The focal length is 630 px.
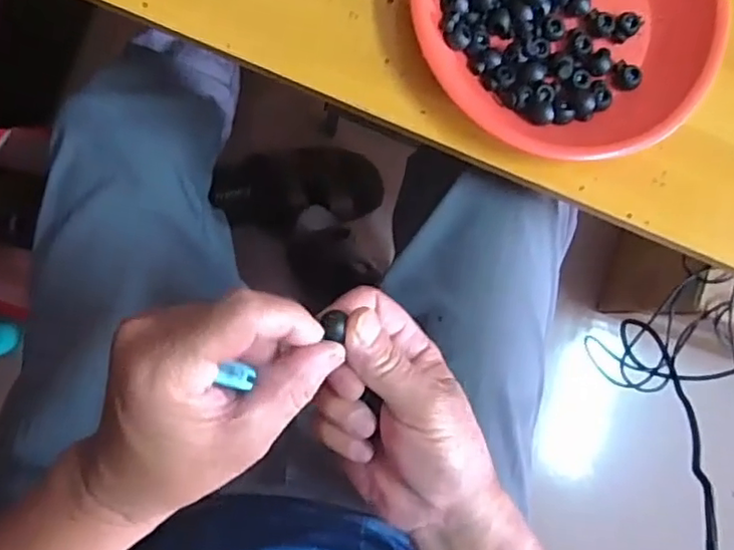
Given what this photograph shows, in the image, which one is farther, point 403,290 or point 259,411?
point 403,290

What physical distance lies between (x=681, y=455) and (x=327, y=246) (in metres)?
0.61

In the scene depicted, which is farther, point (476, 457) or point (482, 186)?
point (482, 186)

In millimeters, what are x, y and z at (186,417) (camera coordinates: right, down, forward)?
(-74, 58, 255)

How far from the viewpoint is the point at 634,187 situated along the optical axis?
0.41m

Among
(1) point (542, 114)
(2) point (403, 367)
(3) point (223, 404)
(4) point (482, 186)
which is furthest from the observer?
(4) point (482, 186)

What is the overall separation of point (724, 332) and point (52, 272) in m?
0.66

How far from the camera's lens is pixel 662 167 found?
410 millimetres

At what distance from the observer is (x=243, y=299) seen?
253 mm

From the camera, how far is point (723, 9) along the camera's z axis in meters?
0.39

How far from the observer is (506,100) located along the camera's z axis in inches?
15.24

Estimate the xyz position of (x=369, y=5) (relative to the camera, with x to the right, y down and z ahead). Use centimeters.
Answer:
(0.1, -17.0, 39.4)

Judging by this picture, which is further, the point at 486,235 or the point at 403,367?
the point at 486,235

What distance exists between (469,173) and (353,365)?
0.20 metres

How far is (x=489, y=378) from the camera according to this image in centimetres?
43.0

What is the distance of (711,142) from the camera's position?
0.41 metres

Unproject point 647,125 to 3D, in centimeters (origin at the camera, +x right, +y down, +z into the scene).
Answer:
(17.1, -9.1, 38.5)

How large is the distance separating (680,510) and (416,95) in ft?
2.74

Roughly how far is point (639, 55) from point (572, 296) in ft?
1.87

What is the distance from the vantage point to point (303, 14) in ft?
1.28

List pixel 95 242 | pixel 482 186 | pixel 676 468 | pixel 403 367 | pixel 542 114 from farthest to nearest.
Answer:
pixel 676 468, pixel 95 242, pixel 482 186, pixel 542 114, pixel 403 367

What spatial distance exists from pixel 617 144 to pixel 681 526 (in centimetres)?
78.3

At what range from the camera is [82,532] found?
282mm
